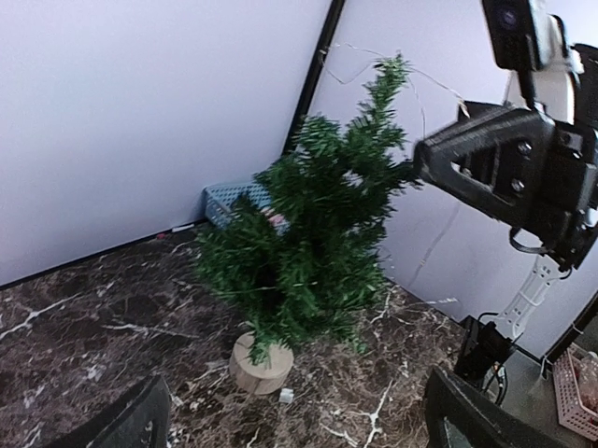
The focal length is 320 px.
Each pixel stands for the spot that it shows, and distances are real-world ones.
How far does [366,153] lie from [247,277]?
0.543 feet

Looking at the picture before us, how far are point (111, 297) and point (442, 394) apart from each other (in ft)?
1.883

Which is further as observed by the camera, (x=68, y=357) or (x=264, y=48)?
(x=264, y=48)

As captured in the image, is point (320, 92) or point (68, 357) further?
point (320, 92)

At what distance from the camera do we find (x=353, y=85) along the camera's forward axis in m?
0.846

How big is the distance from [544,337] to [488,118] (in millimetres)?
890

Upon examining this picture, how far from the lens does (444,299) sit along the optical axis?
83.8 cm

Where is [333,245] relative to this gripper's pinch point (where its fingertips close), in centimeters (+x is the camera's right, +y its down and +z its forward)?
(3.6, -3.5, 20.1)

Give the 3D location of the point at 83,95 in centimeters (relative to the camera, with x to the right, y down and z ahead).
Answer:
(-35.2, -22.0, 43.4)

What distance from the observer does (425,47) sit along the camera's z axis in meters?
0.692

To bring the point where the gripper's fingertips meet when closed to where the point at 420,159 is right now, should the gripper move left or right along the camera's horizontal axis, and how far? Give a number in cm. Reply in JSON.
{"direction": "right", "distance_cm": 5.6}

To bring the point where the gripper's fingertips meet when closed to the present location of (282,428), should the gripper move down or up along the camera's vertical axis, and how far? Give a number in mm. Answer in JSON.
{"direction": "down", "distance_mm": 246}

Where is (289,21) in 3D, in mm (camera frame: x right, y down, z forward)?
(-5, -526, 715)

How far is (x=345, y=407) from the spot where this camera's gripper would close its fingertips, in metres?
0.456

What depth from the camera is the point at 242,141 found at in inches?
32.84

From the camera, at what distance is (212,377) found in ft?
1.478

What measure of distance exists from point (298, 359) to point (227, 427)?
0.613 ft

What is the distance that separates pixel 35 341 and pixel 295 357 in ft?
1.467

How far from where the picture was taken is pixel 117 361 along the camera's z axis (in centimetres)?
41.1

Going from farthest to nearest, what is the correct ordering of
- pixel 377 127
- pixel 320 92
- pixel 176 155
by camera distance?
pixel 320 92, pixel 176 155, pixel 377 127

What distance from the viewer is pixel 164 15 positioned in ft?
1.535

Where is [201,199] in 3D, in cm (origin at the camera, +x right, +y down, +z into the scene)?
(-23.6, -6.9, 82.1)

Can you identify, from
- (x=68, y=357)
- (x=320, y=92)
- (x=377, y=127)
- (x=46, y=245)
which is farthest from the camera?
(x=320, y=92)

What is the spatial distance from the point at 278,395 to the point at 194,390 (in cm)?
13.2

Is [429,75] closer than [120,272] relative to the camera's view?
No

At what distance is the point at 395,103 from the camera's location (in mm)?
788

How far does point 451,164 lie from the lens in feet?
0.442
